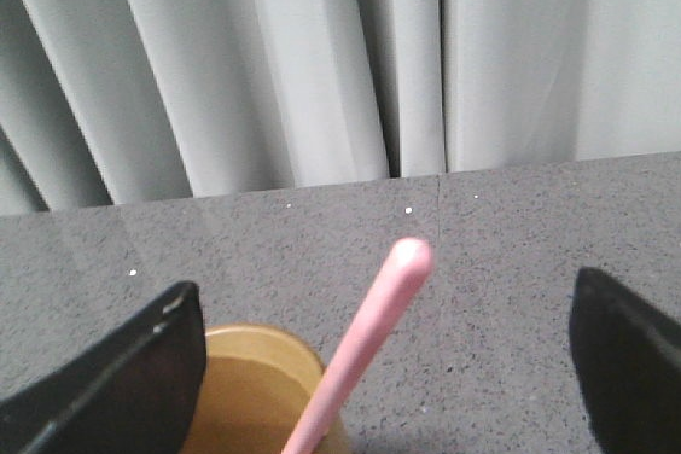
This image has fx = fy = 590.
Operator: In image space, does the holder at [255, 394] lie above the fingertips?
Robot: No.
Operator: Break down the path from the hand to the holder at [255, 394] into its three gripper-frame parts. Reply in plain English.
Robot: About 5.2 cm left, 9.3 cm down and 8.2 cm forward.
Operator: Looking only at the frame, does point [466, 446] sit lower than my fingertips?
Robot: Yes.
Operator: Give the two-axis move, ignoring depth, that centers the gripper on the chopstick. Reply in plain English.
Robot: Move 0.7 cm left and 1.7 cm down.
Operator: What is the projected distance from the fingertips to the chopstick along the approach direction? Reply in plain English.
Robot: 1.4 cm forward.
